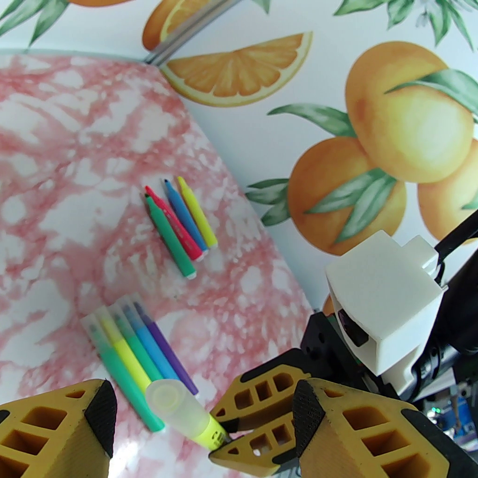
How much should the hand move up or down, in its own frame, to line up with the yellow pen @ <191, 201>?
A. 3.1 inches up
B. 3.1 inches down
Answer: B
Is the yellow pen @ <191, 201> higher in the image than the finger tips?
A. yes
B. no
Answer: A
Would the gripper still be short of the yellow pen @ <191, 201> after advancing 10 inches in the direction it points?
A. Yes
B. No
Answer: A
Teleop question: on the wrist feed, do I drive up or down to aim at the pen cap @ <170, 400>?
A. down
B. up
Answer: A
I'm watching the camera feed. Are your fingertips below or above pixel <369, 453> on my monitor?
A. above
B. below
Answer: A
